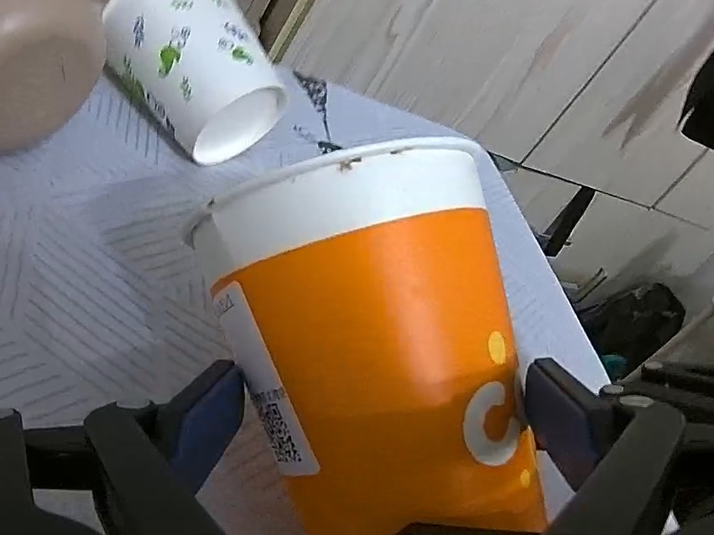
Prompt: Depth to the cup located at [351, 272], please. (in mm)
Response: 128 mm

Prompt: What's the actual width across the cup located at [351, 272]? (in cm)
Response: 6.2 cm

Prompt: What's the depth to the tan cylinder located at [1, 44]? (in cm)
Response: 17.1 cm

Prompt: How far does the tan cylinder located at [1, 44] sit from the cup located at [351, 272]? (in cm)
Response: 14.3 cm

